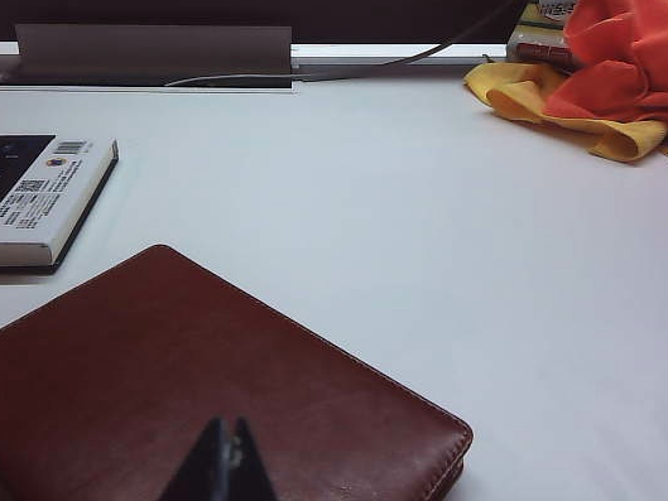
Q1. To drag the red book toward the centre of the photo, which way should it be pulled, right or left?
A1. Right.

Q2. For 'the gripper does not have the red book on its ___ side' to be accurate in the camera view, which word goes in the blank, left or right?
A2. Right.

